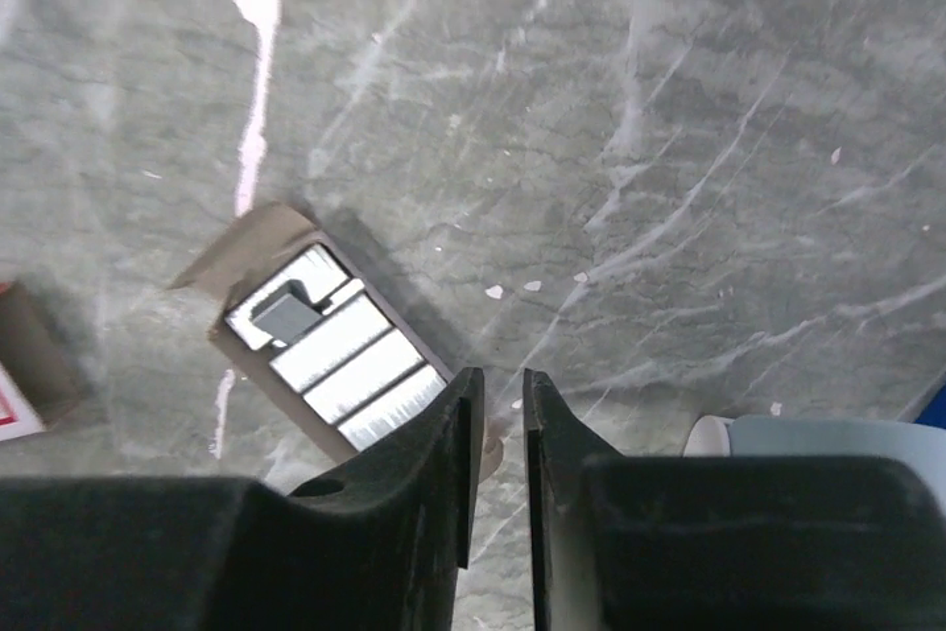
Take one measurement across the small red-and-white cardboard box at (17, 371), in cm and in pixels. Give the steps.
Actual size ≈ 4.1 cm
Opposite edges: (17, 284), (17, 436)
Apparent size = 436 - 284 = 152 px
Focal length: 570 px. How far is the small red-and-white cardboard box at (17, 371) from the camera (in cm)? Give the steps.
Depth = focal length · actual size / apparent size = 570 · 4.1 / 152 = 15.4 cm
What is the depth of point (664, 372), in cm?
17.0
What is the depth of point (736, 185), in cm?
15.3
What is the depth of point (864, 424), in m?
0.111
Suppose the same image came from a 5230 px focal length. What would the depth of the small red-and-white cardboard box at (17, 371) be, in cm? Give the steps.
Depth = focal length · actual size / apparent size = 5230 · 4.1 / 152 = 141.1 cm
